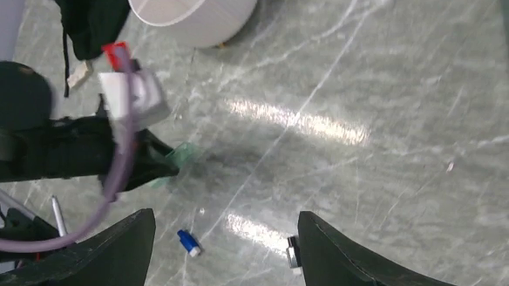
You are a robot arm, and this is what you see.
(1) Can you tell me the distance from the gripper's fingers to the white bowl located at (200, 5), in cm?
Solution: About 28.1 centimetres.
